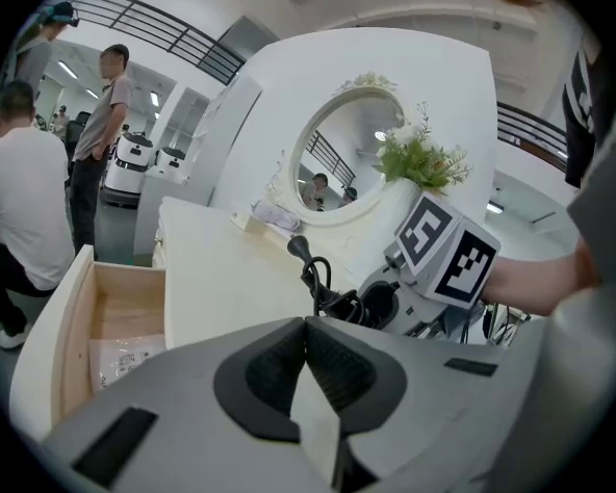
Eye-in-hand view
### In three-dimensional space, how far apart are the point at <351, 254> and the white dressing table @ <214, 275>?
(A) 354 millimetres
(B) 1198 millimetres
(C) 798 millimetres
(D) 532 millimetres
A

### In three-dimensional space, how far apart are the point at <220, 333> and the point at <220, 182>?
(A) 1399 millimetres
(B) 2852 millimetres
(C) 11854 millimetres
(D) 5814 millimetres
A

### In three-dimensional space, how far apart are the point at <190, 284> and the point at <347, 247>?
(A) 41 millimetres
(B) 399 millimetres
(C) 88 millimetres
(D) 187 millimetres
B

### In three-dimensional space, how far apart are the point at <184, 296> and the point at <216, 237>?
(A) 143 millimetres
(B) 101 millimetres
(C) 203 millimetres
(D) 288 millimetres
D

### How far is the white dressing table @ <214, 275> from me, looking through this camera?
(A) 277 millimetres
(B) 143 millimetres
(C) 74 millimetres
A

